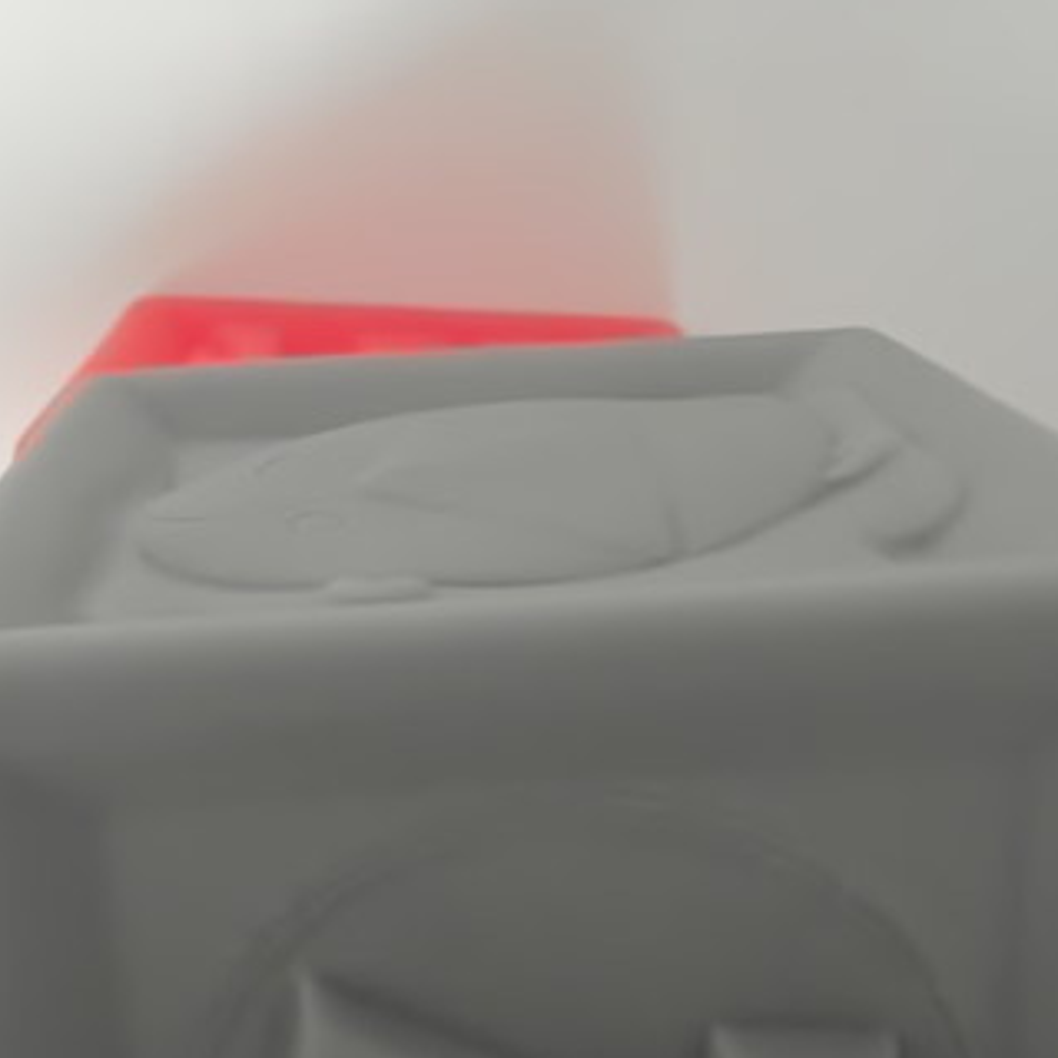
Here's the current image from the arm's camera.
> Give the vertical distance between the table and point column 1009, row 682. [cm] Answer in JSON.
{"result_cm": 10.4}
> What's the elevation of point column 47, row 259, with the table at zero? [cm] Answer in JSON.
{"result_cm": 0.0}
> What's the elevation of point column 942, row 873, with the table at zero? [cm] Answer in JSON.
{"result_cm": 10.4}
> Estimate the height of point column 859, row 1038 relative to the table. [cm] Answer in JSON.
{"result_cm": 10.4}
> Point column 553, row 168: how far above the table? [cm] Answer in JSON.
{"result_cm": 0.0}
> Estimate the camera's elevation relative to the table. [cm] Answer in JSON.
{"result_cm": 16.3}
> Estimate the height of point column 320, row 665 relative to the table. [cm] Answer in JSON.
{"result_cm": 10.6}
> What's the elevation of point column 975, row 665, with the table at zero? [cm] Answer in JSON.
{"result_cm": 10.4}
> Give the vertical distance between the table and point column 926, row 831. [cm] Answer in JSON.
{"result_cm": 10.4}
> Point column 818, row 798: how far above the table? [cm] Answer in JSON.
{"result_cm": 10.4}
